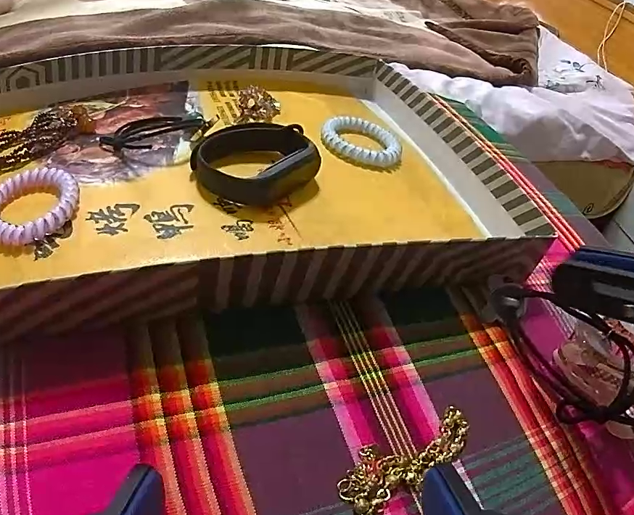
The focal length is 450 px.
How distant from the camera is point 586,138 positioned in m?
0.794

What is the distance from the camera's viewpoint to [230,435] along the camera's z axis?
0.134 meters

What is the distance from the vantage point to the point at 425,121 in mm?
307

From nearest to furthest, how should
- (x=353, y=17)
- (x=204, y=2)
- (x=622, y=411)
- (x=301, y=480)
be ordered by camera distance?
1. (x=301, y=480)
2. (x=622, y=411)
3. (x=204, y=2)
4. (x=353, y=17)

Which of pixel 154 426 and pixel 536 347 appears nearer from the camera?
pixel 154 426

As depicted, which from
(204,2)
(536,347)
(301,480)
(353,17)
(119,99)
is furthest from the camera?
(353,17)

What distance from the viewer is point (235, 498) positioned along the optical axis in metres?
0.118

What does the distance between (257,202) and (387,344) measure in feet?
0.295

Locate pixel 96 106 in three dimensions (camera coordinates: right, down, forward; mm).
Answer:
(-150, -113, 274)

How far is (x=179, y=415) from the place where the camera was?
13.5cm

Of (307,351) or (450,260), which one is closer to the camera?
(307,351)

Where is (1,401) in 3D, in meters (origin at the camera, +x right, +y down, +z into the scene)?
(-0.110, 0.044, 0.120)

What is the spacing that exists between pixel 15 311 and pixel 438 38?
1.045 metres

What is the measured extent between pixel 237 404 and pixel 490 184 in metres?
0.197

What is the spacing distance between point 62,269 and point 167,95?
0.590 feet

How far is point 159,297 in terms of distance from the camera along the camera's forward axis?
0.475 ft

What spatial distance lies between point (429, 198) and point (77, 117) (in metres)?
0.220

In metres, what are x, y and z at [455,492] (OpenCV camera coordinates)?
(0.035, 0.056, 0.094)

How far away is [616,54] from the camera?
113.4 cm

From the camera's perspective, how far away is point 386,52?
2.416ft

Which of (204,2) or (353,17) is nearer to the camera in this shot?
(204,2)

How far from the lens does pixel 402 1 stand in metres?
1.341

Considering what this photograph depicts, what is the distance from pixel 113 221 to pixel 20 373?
0.083m
